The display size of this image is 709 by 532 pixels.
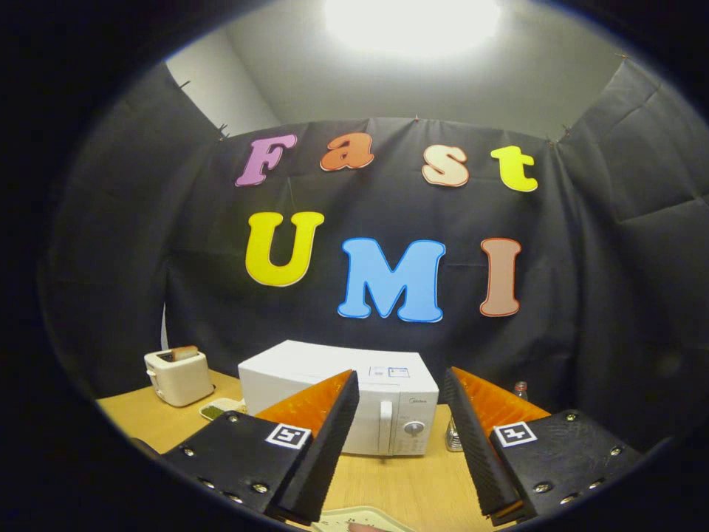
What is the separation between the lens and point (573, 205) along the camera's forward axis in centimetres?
62.2

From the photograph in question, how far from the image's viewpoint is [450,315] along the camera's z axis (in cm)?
68.9

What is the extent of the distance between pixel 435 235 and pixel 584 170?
2.363 feet

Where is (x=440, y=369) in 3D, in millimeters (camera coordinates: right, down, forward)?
(258, 375, 662)

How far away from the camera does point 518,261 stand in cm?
67.3

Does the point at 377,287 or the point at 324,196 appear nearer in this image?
the point at 377,287

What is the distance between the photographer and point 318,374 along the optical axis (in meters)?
0.44

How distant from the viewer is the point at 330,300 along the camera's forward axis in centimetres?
78.4

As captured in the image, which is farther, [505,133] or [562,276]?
[505,133]

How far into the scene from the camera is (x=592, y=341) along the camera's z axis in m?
0.45

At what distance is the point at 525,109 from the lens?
118.3 centimetres

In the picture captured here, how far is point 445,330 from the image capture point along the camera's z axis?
0.68m

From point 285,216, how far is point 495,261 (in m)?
0.77

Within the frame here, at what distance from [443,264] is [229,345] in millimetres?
867

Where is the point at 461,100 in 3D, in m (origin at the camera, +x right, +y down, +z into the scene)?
(0.753, -1.563, 1.366)

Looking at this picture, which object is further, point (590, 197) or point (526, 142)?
point (526, 142)

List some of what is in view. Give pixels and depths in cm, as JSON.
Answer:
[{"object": "shut microwave", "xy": [376, 403], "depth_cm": 37.6}]

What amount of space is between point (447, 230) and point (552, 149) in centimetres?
77.2
